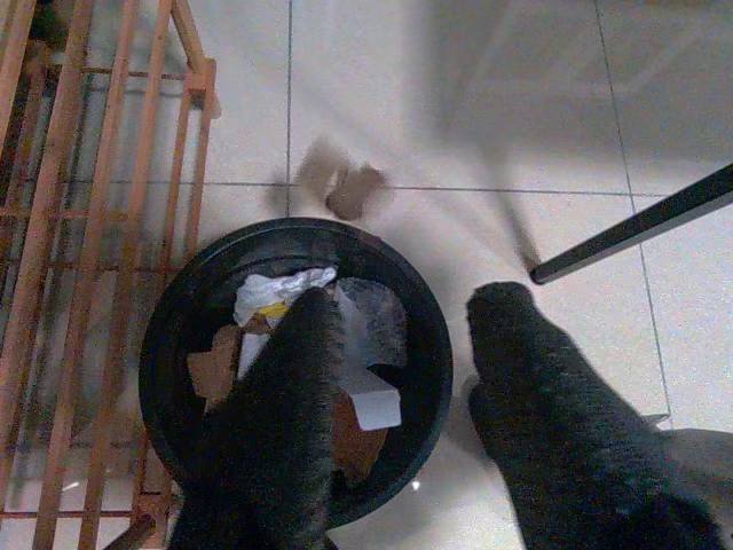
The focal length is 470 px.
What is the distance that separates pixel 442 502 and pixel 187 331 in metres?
0.395

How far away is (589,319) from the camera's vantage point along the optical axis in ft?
2.317

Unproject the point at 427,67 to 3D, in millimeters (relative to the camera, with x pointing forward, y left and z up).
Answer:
(765, -95, 340)

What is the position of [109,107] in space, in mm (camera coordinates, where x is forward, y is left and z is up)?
(388, 218, 139)

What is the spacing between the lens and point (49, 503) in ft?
1.102

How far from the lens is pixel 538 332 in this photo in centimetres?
7.9

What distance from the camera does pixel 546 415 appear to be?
65 millimetres

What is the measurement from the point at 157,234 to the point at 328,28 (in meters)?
0.425

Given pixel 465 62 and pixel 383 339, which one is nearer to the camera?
pixel 383 339

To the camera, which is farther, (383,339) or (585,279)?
(585,279)

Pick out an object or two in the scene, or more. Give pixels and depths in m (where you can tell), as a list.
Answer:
- black bin (182, 311): 0.444 m
- metal bench leg (640, 229): 0.485 m
- blurry brown scrap (344, 190)

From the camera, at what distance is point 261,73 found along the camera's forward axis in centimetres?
72.4

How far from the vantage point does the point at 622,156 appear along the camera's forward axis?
77.6cm

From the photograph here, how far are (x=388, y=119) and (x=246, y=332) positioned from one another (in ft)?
1.367

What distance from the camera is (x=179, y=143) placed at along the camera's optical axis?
0.607 meters

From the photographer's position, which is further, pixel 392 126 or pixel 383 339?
pixel 392 126

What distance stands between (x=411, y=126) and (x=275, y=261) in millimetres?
363

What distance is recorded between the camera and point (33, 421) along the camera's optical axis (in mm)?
583
